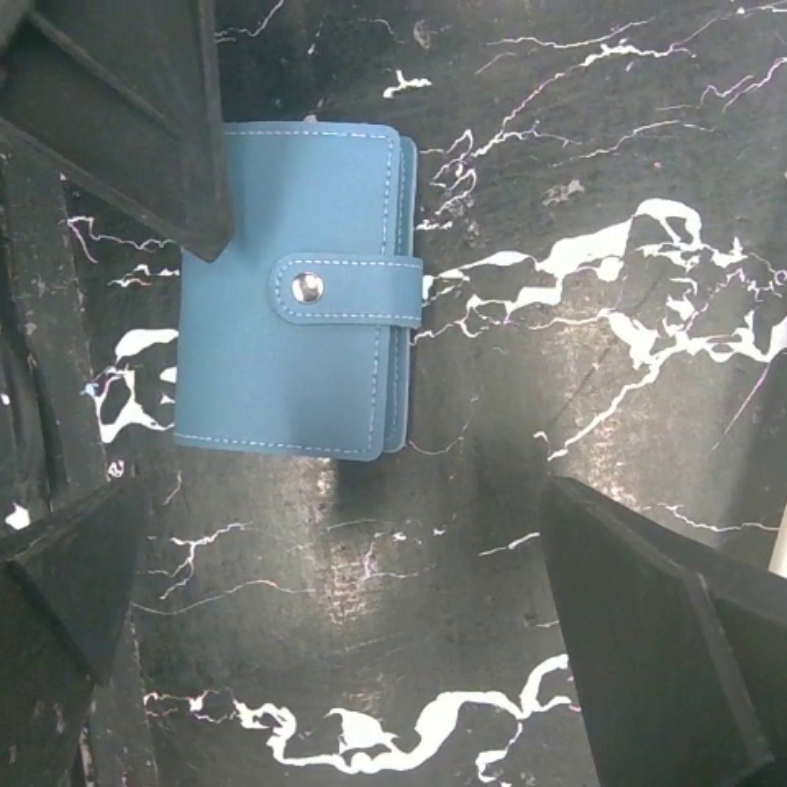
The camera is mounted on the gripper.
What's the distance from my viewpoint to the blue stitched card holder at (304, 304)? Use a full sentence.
The blue stitched card holder at (304, 304) is at a depth of 8.6 inches.
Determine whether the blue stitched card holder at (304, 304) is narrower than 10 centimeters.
Yes
